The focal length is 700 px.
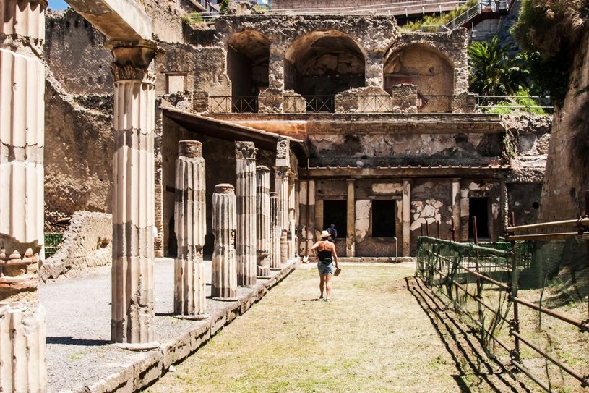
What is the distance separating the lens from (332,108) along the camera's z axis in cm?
2652

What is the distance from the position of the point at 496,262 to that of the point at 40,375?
533 cm

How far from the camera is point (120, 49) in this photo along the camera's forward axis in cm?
639

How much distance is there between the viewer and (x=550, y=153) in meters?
17.5

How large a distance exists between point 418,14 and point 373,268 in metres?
25.7

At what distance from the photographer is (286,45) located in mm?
26375

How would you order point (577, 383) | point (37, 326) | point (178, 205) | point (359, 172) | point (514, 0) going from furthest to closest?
point (514, 0) > point (359, 172) > point (178, 205) > point (577, 383) > point (37, 326)

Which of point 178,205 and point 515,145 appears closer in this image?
point 178,205

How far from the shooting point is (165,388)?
573 centimetres

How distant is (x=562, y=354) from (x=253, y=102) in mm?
22733

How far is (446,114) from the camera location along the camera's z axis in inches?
878

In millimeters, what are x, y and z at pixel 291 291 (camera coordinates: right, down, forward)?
(-56, 1833, 13461)

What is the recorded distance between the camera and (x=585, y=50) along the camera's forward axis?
15.7m

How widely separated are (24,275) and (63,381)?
1.04 meters

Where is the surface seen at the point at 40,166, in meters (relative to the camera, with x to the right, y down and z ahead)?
(-1.51, -0.18, 4.13)

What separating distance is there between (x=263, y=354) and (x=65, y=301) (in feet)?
12.9

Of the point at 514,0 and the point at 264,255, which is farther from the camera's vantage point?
the point at 514,0

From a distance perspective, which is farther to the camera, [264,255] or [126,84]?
[264,255]

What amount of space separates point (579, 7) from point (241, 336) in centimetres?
1195

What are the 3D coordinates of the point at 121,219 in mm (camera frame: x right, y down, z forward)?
(-1533, 205, 6172)

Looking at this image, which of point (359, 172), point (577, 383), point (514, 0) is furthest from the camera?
point (514, 0)

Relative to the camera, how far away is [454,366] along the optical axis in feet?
22.0

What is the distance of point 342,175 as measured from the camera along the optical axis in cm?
2214
